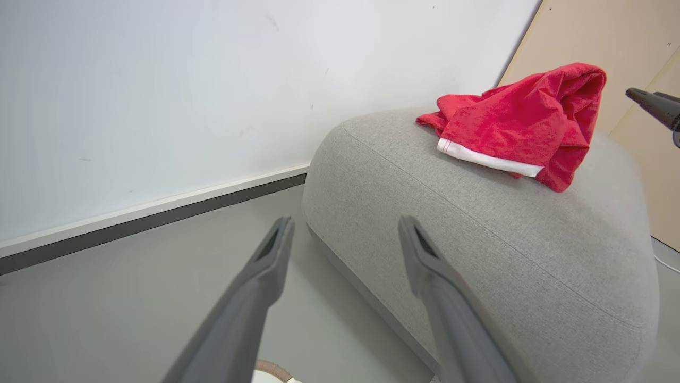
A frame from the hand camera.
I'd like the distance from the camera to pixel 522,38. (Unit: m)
Approx. 1.308 m

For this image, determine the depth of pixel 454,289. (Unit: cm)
Approx. 7.1 cm

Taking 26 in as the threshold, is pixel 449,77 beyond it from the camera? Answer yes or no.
Yes

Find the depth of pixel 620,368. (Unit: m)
Approx. 0.262 m

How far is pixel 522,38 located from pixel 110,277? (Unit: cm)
Approx. 190.9 cm

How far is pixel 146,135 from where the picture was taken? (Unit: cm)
Approx. 47.4 cm

